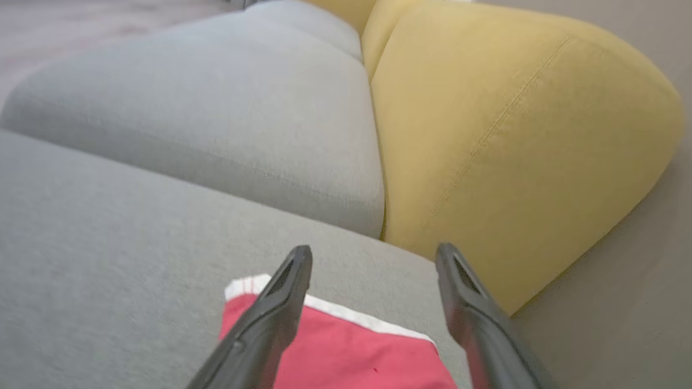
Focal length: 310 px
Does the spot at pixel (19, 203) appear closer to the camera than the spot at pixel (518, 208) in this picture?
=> yes
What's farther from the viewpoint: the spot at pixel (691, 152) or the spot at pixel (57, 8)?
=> the spot at pixel (57, 8)
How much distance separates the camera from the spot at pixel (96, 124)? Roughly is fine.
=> 43 cm
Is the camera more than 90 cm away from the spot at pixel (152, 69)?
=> no
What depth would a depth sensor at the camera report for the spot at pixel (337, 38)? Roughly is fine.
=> 162 cm
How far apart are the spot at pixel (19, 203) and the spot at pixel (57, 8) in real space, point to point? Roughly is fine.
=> 191 cm
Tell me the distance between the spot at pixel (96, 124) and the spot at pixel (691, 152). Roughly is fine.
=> 83 cm
